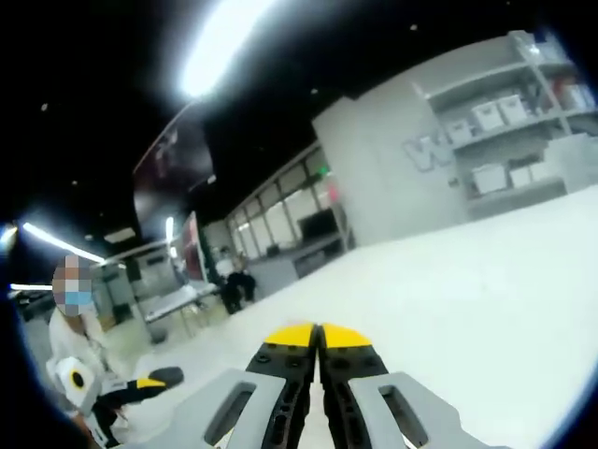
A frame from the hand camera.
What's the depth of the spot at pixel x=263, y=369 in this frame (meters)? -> 0.06 m
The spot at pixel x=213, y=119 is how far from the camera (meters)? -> 2.29 m
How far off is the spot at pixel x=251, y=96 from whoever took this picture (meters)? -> 2.18 m
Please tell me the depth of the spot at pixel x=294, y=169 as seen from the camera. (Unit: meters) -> 4.55 m
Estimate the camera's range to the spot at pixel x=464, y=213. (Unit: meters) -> 2.15 m
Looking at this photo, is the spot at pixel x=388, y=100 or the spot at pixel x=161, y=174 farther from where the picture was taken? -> the spot at pixel x=388, y=100
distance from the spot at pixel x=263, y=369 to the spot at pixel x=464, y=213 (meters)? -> 3.02 m
